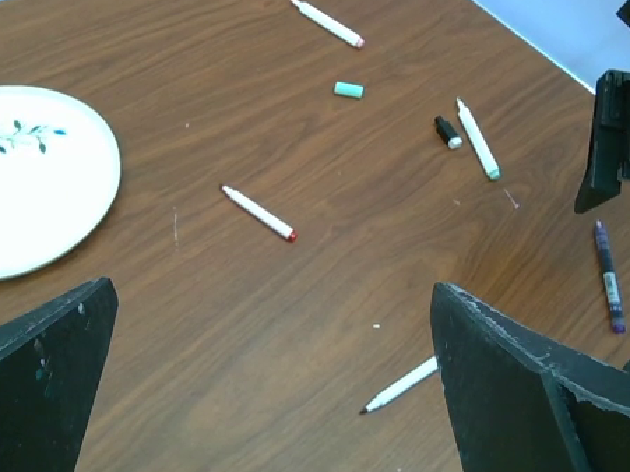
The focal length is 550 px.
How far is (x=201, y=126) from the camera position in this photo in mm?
542

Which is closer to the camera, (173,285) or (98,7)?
(173,285)

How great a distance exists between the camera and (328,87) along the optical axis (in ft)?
1.972

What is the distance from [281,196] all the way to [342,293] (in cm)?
11.2

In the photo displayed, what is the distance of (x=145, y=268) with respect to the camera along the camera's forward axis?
45.4cm

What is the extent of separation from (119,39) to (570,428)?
2.037 ft

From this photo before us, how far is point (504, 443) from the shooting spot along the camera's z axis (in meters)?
0.093

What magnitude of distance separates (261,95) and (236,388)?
31.1 centimetres

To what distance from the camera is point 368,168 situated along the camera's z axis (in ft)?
1.807

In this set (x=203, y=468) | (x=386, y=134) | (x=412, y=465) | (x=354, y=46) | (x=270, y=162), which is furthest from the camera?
(x=354, y=46)

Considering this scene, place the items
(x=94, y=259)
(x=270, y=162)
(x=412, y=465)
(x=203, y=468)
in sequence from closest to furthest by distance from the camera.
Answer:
(x=203, y=468) < (x=412, y=465) < (x=94, y=259) < (x=270, y=162)

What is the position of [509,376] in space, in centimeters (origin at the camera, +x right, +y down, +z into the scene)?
(3.3, 2.4, 9.4)

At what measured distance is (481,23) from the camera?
713mm

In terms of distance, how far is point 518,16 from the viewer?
77.0cm

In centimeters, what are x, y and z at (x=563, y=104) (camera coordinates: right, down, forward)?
(30.0, -15.9, 65.4)

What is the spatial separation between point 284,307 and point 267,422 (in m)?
0.093

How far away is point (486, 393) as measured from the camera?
0.102 m

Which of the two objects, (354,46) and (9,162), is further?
(354,46)

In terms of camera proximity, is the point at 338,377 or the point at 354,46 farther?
the point at 354,46

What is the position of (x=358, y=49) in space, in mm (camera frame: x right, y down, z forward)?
(52, -223, 642)

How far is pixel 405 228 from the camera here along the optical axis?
1.710ft

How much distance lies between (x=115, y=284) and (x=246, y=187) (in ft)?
0.485

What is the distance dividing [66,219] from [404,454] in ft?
1.088
